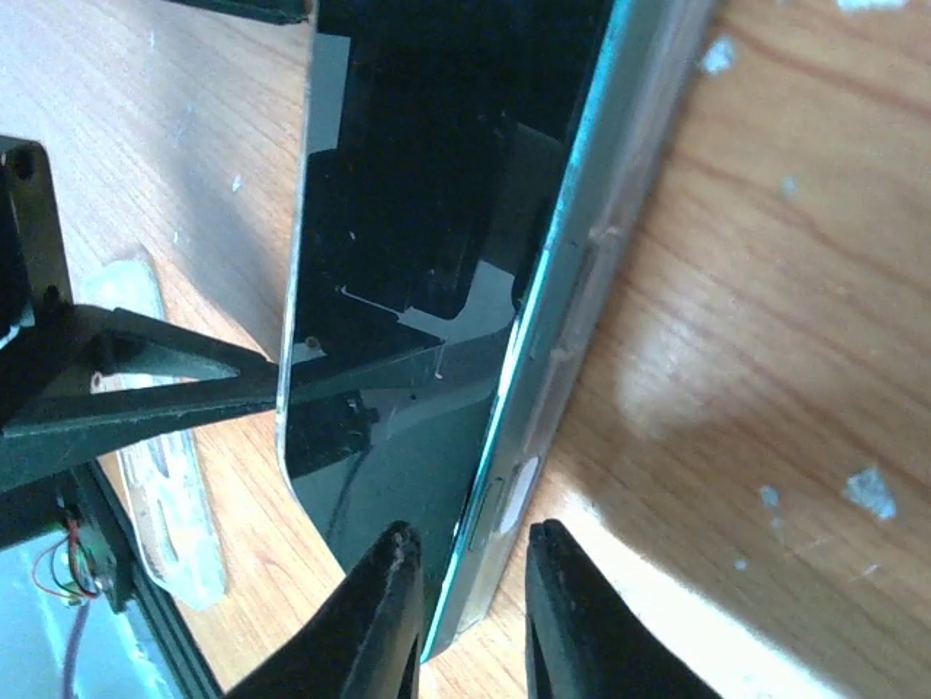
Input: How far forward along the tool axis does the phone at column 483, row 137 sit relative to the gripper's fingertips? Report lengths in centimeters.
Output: 2.2 cm.
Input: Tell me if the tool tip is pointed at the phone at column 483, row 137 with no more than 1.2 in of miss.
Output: Nope.
